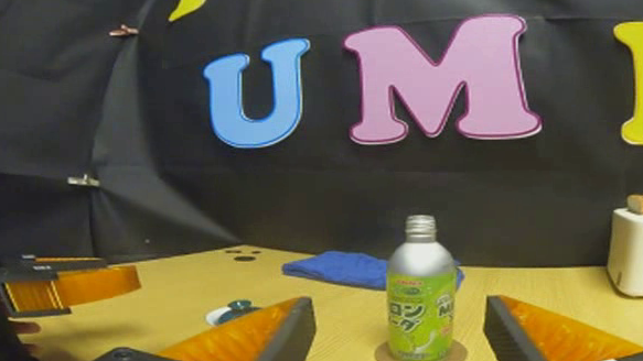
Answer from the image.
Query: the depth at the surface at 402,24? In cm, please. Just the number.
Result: 58.6
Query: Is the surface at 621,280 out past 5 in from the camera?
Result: yes
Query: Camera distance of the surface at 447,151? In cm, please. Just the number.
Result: 57.7
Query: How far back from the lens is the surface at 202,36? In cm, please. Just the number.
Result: 79.7
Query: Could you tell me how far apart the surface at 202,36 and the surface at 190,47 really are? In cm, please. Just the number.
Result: 4.8
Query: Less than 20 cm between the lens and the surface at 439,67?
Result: no
